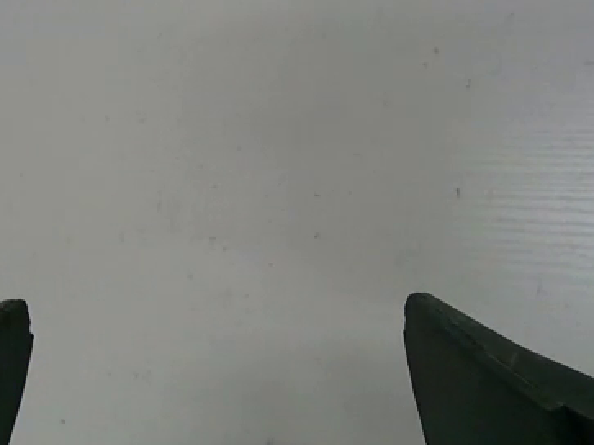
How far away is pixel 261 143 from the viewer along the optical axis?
0.964 ft

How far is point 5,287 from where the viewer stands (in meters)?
0.34

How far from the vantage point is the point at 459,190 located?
25.9 cm

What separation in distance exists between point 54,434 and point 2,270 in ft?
0.31

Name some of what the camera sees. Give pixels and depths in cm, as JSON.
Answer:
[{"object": "table", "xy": [287, 156], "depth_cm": 28.8}]

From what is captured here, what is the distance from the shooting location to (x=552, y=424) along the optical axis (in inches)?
3.20

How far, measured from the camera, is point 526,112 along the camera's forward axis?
0.830 ft

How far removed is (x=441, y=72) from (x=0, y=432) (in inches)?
8.32

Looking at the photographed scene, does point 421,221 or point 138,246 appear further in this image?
point 138,246

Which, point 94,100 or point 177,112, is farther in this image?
point 94,100

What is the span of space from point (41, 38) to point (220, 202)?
15.6 centimetres

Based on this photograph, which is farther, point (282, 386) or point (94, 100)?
point (94, 100)

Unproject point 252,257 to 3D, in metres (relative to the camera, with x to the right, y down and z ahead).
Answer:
(-0.020, 0.016, 0.288)

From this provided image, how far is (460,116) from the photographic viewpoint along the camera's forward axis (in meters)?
0.26

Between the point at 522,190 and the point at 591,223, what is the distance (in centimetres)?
2.6

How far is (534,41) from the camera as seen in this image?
0.26m

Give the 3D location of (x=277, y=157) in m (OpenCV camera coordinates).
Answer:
(-0.009, -0.029, 0.289)

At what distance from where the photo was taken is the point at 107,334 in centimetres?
31.2
